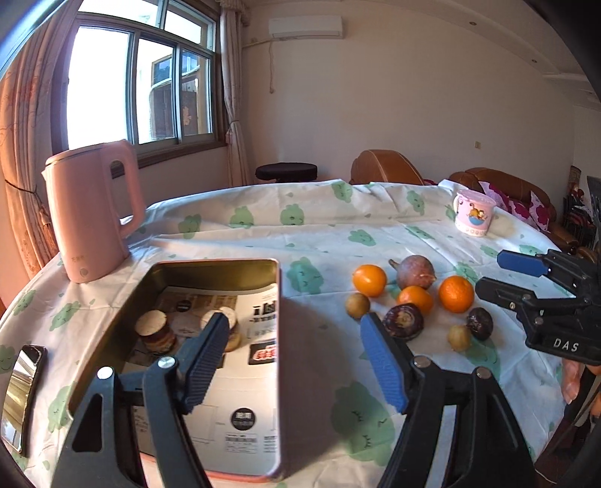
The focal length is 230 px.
- the spot at pixel [217, 339] distance to camera: 9.4 centimetres
- the spot at pixel [382, 119] depth: 202.2 centimetres
- line length the spot at pixel [382, 119] to the spot at pixel [228, 161]: 171.8 centimetres
- more distant of the spot at pixel [228, 161] / the spot at pixel [221, 269]: the spot at pixel [228, 161]
- estimated depth of the spot at pixel [311, 222]: 42.2 centimetres
- the spot at pixel [352, 239] z distance from camera: 37.4 centimetres
- distance from the spot at pixel [217, 339] to the spot at pixel [352, 239]: 31.6 centimetres
- camera depth of the spot at pixel [330, 169]: 241.6 centimetres
